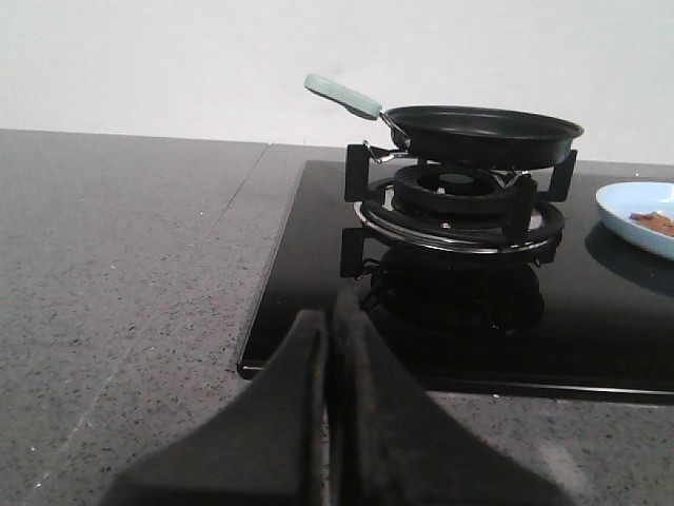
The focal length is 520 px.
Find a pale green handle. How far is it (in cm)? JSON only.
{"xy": [342, 95], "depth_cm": 39.4}
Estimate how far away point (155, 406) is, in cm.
23.7
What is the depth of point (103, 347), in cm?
27.7
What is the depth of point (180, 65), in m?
0.701
